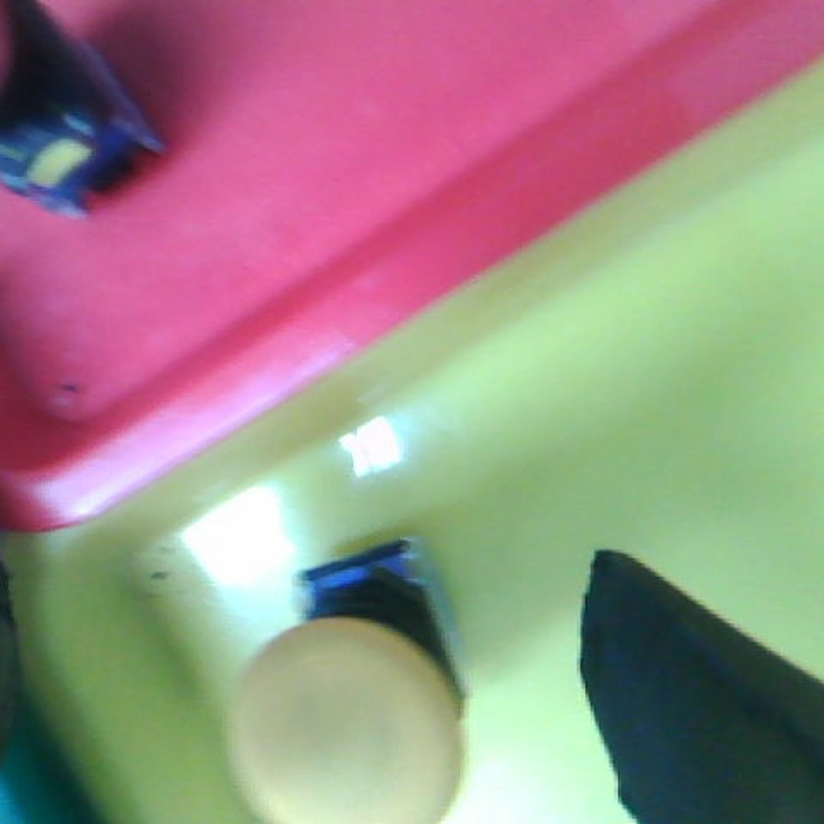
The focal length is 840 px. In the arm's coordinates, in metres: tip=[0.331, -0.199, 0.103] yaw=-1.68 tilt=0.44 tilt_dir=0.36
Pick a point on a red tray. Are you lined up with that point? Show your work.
Red tray: at (368, 150)
Spot straight below the gripper: (386, 540)
Gap right in the image ≈ -0.003 m
Gap up in the image ≈ 0.092 m
Image right, in the arm's axes = (cos(yaw), sin(yaw)) = (cos(-1.68), sin(-1.68)) = (-0.109, -0.994)
Image up, in the arm's axes = (-sin(yaw), cos(yaw)) = (0.994, -0.109)
Move = gap right × image right + gap up × image up = -0.003 × (-0.109, -0.994) + 0.092 × (0.994, -0.109) = (0.092, -0.007) m
New position = tip + move = (0.331, -0.199) + (0.092, -0.007) = (0.423, -0.206) m
Length of the move = √(0.092² + (-0.007)²) = 0.092 m
Lined up (within 0.02 m)? 0.092 ≥ 0.02, so no
